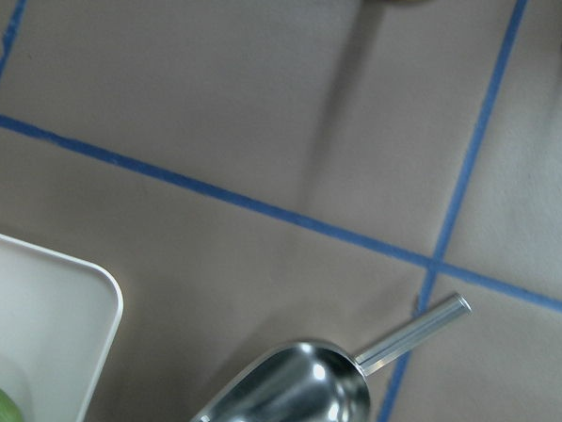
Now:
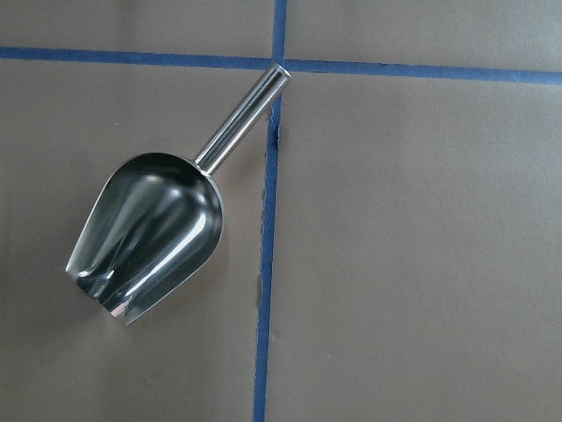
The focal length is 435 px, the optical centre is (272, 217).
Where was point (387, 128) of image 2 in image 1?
[514, 350]
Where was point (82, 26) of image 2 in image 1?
[263, 177]
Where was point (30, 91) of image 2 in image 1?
[194, 225]
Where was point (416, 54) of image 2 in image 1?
[557, 290]
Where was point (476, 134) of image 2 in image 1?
out of view
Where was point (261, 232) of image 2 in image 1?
[376, 417]
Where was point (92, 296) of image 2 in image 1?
out of view
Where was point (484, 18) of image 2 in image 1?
out of view
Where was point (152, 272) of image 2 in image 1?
out of view
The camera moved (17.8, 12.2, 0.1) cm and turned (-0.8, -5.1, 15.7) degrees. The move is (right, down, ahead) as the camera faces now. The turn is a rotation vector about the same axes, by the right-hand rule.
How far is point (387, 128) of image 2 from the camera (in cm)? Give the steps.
Match in image 1: (514, 350)
Lens distortion: small
Without the rotation = (514, 350) rotated by (0.8, 5.1, -15.7) degrees = (595, 271)
Disparity in x = 595 - 387 = 208 px
Pixels from centre = 595 - 272 = 323 px
Depth = (focal length · move right - pixels from centre · move ahead) / disparity = (435 · 17.8 - 323 · 0.1) / 208 = (7743 - 32.3) / 208 = 7710.7 / 208 = 37.1 cm
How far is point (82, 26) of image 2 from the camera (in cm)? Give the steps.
Match in image 1: (263, 177)
Lens distortion: small
Without the rotation = (263, 177) rotated by (0.8, 5.1, -15.7) degrees = (290, 170)
Disparity in x = 290 - 82 = 208 px
Pixels from centre = 290 - 272 = 18 px
Depth = (focal length · move right - pixels from centre · move ahead) / disparity = (435 · 17.8 - 18 · 0.1) / 208 = (7743 - 1.8) / 208 = 7741.2 / 208 = 37.2 cm
